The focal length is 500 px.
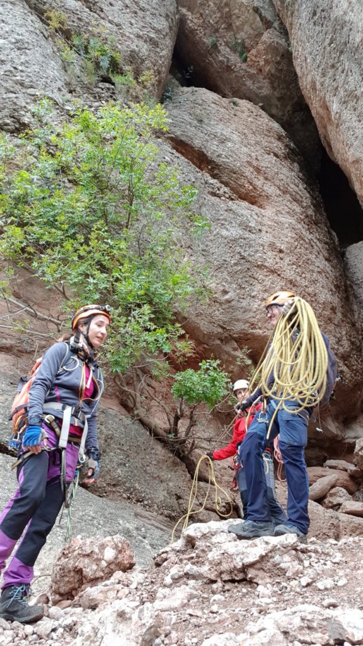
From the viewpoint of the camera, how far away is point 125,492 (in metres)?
5.71

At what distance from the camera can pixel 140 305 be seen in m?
6.57

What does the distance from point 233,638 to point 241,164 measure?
8948 millimetres

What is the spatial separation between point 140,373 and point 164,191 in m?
2.84

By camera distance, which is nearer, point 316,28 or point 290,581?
point 290,581

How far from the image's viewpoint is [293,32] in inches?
384

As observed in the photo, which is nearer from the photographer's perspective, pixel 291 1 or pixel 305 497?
pixel 305 497

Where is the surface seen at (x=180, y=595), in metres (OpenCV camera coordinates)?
(0.00, 1.38, 2.56)

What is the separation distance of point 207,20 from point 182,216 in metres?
6.74

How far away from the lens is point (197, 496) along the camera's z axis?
21.2 ft

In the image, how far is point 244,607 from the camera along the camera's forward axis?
2.43 meters

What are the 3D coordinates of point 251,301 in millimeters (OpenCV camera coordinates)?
(1122, -340, 8109)

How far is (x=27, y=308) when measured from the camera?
638cm

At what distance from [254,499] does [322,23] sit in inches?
317

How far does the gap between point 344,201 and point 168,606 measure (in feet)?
43.2

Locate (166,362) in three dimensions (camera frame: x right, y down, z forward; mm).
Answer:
(-184, 488, 6242)

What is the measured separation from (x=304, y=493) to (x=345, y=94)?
22.0 ft

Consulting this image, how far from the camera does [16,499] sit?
9.38 feet

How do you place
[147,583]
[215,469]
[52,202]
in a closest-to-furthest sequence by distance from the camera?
[147,583]
[52,202]
[215,469]

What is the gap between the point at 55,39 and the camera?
29.8 ft

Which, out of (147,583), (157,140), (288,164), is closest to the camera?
(147,583)

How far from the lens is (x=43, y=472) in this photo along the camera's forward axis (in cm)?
296

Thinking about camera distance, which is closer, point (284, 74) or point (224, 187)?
point (224, 187)
